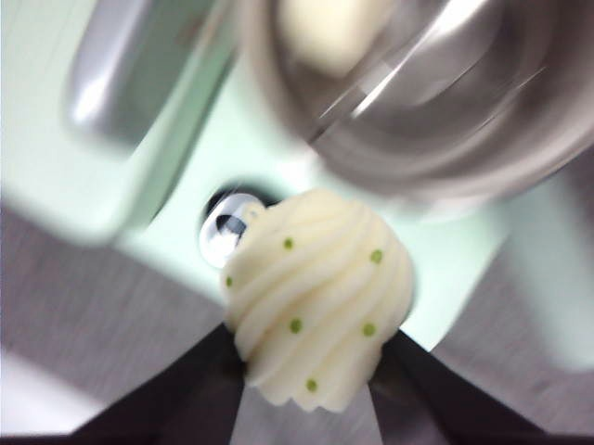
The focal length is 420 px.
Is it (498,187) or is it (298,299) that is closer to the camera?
(298,299)

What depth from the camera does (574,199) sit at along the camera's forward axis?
0.909ft

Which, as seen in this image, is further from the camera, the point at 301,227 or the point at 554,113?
the point at 554,113

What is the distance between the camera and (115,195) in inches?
8.44

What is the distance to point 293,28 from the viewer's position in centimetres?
17.0

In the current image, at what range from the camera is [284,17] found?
166 millimetres

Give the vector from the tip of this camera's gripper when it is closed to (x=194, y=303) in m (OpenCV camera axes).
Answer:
(-0.082, 0.031, 0.185)

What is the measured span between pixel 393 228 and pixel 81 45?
0.570 feet

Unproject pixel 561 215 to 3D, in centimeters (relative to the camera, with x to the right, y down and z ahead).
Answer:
(17.0, -0.4, 27.8)

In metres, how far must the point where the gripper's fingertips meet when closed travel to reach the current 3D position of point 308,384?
0.030

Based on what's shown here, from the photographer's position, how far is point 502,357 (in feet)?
0.957

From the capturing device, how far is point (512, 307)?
0.288m

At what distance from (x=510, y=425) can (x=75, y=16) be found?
237mm

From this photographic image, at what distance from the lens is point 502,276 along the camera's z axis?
286 mm

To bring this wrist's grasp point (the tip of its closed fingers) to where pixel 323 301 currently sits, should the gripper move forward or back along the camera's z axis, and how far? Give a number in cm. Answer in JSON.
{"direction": "back", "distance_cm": 2.9}

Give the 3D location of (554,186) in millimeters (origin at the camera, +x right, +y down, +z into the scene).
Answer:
(165, -23, 277)

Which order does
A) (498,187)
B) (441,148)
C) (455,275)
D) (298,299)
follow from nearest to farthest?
(298,299), (498,187), (441,148), (455,275)

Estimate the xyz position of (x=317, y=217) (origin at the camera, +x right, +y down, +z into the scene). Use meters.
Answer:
(0.003, -0.001, 0.104)

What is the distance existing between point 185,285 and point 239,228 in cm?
10.8

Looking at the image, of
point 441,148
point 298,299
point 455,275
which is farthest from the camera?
point 455,275

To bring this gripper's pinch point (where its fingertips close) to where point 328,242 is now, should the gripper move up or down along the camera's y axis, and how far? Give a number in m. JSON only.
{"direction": "up", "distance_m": 0.025}

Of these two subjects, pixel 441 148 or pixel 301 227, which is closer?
pixel 301 227

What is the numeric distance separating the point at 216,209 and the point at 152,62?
3.04 inches

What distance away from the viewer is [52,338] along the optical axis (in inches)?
12.63

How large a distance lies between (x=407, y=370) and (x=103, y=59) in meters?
0.166

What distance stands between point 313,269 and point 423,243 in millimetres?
154

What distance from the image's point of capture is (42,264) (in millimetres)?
315
